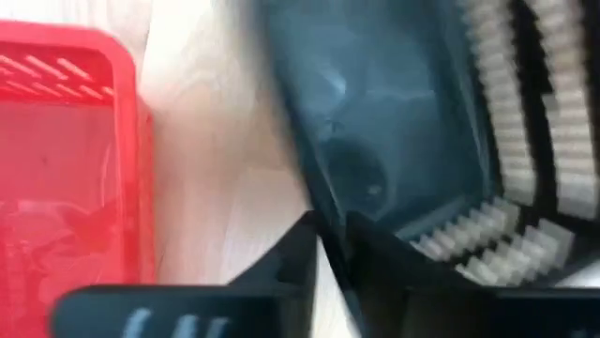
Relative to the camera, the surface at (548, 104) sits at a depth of 0.12 m.
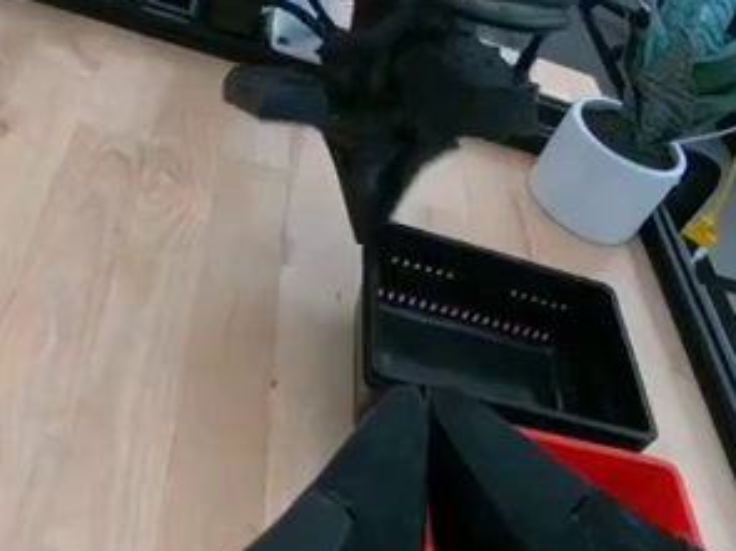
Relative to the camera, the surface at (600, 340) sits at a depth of 0.48 m.
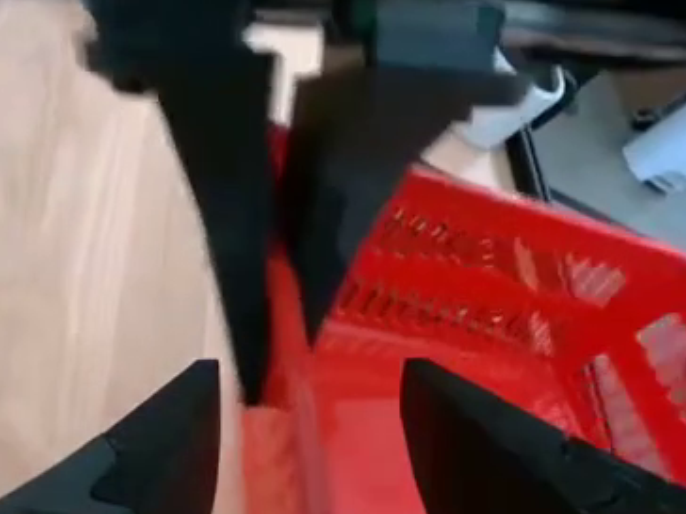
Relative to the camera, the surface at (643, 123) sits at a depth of 3.44 m.
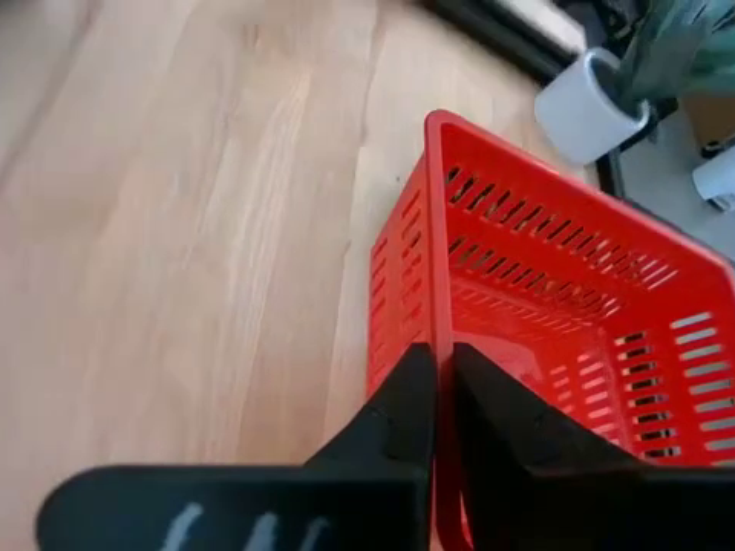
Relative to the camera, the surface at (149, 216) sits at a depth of 0.28 m.
